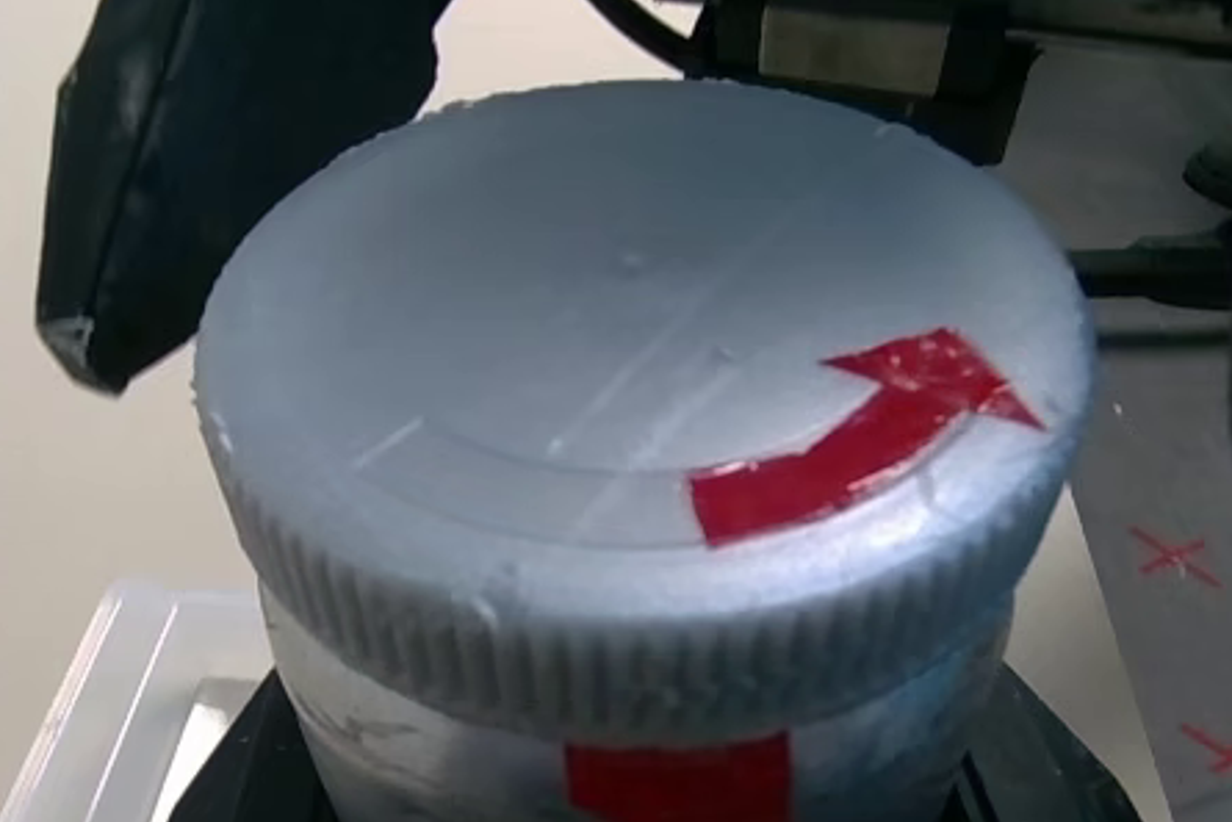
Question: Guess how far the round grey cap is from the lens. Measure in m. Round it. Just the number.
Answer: 0.06

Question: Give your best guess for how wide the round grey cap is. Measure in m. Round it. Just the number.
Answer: 0.05

